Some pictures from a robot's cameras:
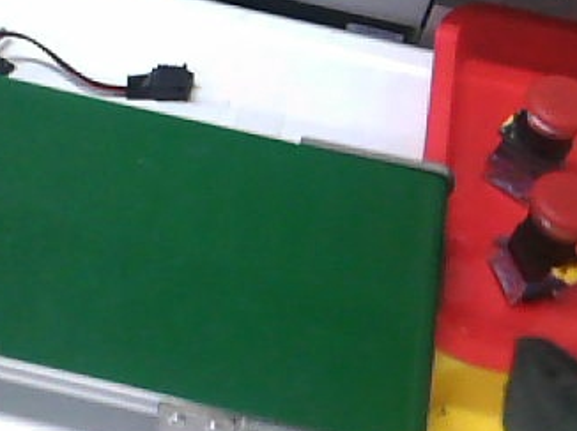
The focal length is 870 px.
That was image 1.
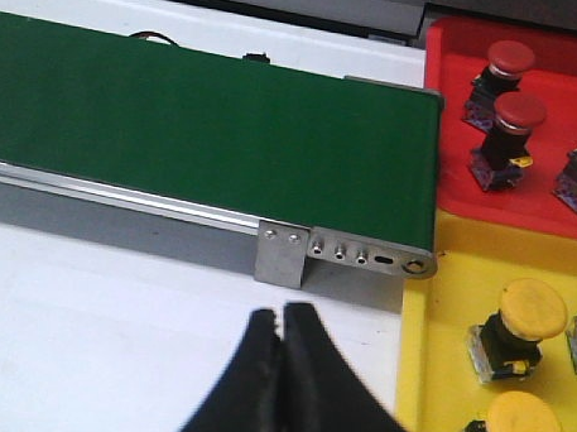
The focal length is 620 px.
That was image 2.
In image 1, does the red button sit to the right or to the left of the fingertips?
Right.
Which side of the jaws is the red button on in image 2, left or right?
Right.
